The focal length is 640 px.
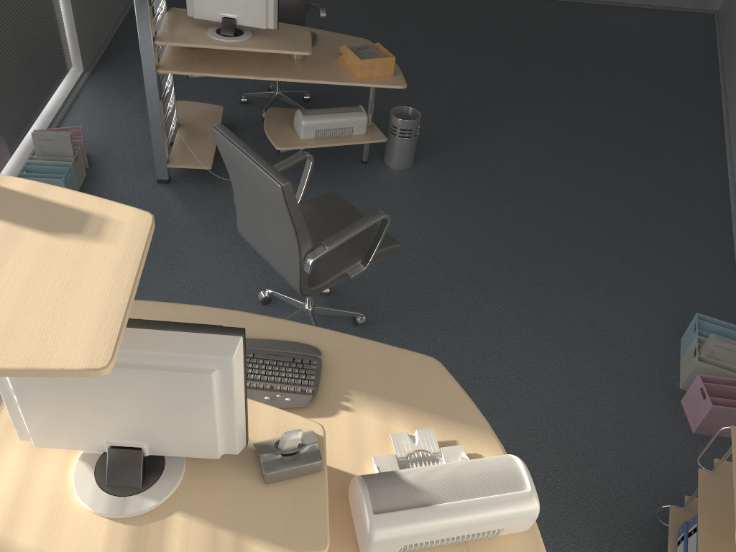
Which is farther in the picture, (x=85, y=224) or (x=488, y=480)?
(x=488, y=480)

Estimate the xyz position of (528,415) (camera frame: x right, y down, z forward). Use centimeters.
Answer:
(72, 62, 285)

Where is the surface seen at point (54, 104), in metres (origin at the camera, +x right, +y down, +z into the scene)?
(-2.19, -1.20, 4.46)

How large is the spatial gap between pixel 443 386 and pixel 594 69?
5236 millimetres

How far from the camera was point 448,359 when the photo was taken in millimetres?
3059

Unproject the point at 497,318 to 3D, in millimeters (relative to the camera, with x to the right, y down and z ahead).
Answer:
(676, 223, 3320)

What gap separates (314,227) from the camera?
2.86 metres

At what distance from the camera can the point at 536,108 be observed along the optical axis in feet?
17.6

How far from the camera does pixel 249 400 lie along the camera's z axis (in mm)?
1657

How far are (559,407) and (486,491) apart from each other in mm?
1490

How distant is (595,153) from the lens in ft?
15.9

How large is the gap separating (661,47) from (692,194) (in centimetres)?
317

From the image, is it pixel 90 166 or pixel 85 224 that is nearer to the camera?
pixel 85 224

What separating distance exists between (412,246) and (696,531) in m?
2.04

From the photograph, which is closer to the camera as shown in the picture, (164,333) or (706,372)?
(164,333)

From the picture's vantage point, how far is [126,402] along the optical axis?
132 cm

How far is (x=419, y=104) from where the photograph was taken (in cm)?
520

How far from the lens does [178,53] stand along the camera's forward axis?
12.1 feet

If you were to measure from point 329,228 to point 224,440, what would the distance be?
1.55m

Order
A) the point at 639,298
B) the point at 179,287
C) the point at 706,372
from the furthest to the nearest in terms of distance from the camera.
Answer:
1. the point at 639,298
2. the point at 179,287
3. the point at 706,372

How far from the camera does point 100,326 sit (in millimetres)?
1014

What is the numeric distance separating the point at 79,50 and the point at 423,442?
174 inches

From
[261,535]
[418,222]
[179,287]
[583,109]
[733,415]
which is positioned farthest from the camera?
[583,109]
